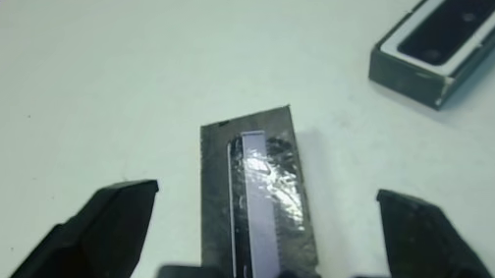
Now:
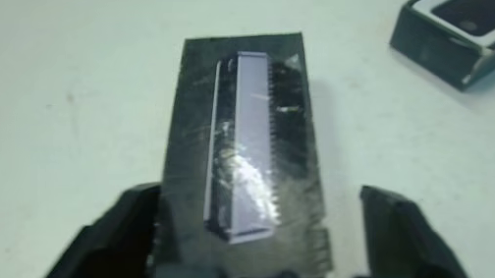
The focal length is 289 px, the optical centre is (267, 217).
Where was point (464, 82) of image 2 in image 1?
[437, 103]
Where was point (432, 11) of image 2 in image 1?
[398, 48]
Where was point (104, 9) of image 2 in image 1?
[129, 97]
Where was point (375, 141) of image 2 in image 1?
[369, 171]
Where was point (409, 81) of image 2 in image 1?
[389, 109]
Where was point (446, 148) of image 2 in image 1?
[429, 166]
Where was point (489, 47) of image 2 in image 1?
[450, 76]
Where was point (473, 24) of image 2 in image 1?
[436, 51]
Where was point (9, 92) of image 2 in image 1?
[76, 186]
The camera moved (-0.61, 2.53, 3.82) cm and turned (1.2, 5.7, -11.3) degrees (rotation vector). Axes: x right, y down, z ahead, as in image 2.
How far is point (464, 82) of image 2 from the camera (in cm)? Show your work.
Match in image 1: (437, 103)
Lens distortion: small
Without the rotation = (437, 103) rotated by (-1.2, -5.7, 11.3) degrees = (416, 146)
Disparity in y = 146 - 82 = 64 px
Pixels from centre = 146 - 217 = -71 px
Depth = (focal length * move down - pixels from centre * move ahead) / disparity = (289 * 2.53 - (-71) * 3.82) / 64 = (731.17 - (-271.22)) / 64 = 1002.39 / 64 = 15.7 cm
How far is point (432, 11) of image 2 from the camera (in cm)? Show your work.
Match in image 1: (398, 48)
Lens distortion: small
Without the rotation = (398, 48) rotated by (-1.2, -5.7, 11.3) degrees = (392, 88)
Disparity in y = 88 - 11 = 77 px
Pixels from centre = 88 - 217 = -129 px
Depth = (focal length * move down - pixels from centre * move ahead) / disparity = (289 * 2.53 - (-129) * 3.82) / 77 = (731.17 - (-492.78)) / 77 = 1223.95 / 77 = 15.9 cm
